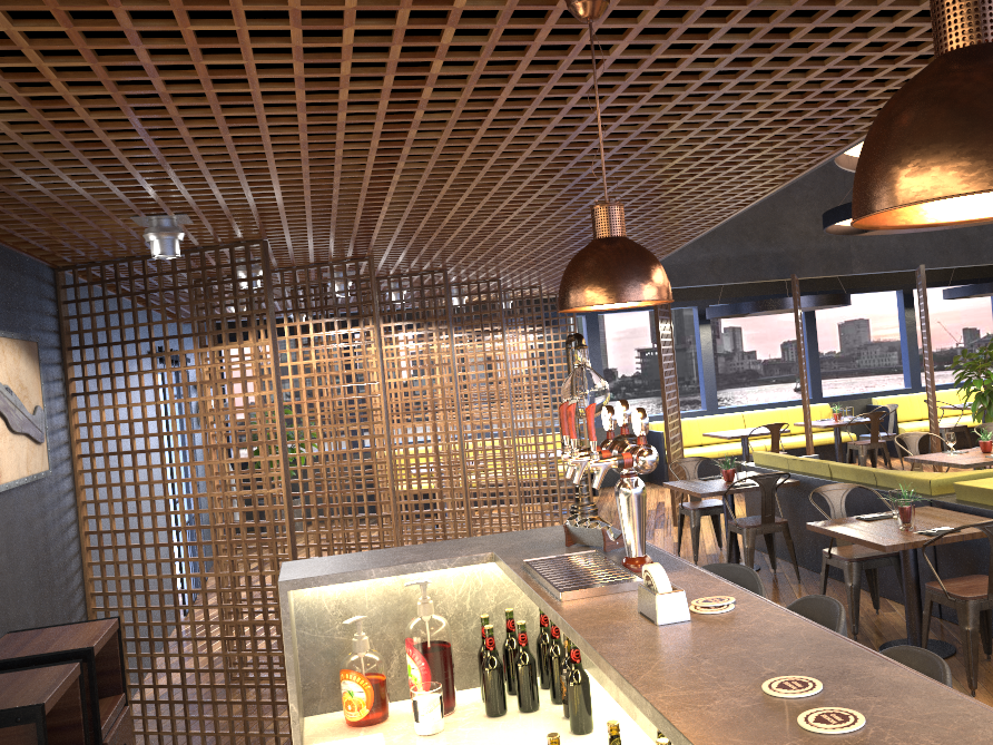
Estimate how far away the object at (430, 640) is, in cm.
287.0
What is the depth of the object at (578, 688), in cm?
262.0
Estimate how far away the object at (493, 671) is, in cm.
280.9
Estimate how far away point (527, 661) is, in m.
2.79
